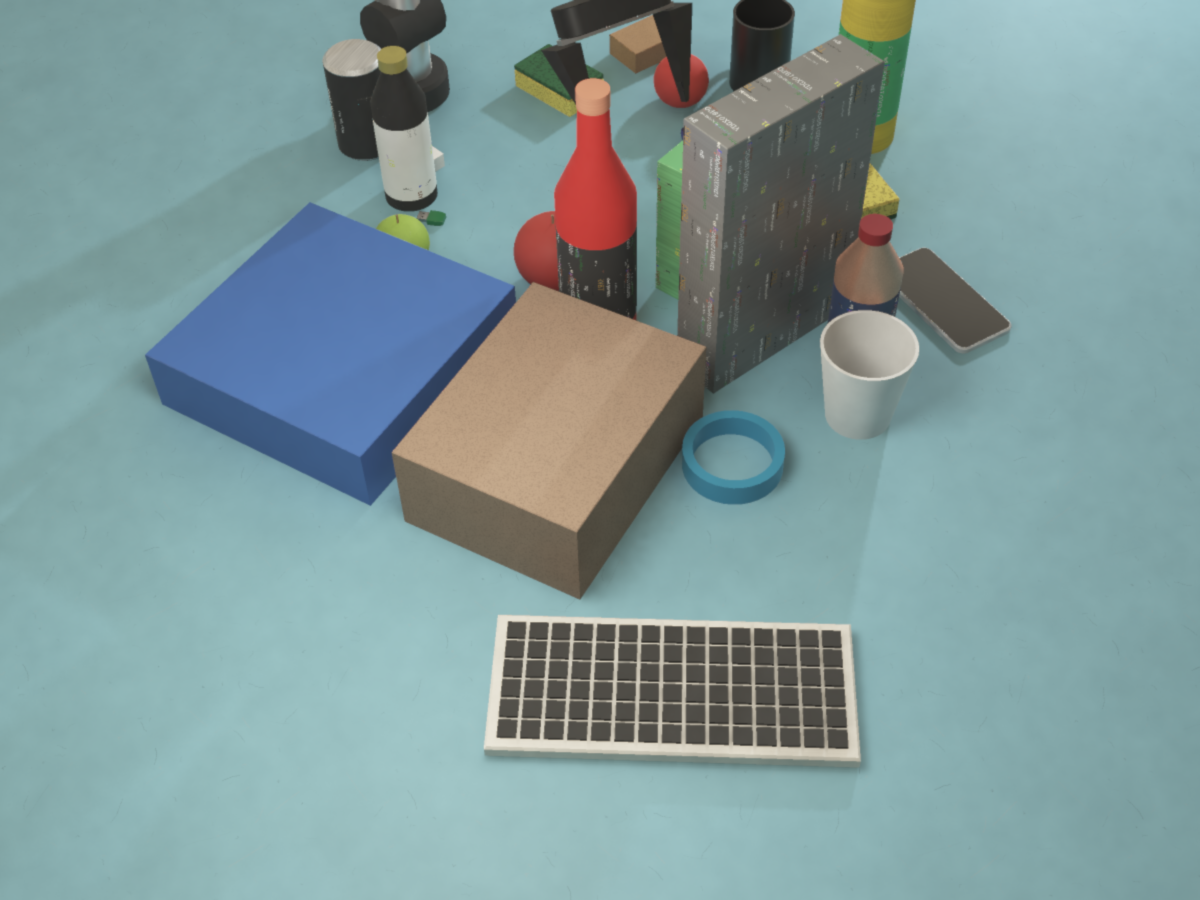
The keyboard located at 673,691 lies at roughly 1.3 m from the camera.
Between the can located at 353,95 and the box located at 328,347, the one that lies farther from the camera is the can.
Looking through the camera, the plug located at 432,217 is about 1.7 m away.
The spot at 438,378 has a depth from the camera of 1.4 m.
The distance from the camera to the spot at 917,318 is 1.5 m.
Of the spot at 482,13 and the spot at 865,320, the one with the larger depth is the spot at 482,13.
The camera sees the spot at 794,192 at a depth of 1.4 m.
